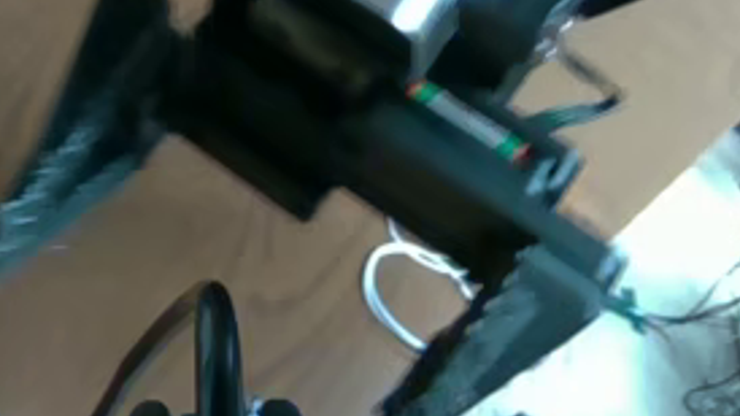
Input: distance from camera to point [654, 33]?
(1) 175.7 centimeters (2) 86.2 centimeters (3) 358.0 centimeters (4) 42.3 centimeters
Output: 2
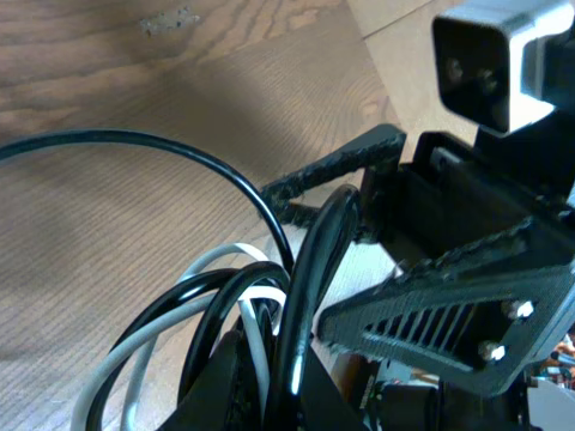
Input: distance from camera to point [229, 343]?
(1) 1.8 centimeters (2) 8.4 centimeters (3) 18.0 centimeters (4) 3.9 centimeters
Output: 2
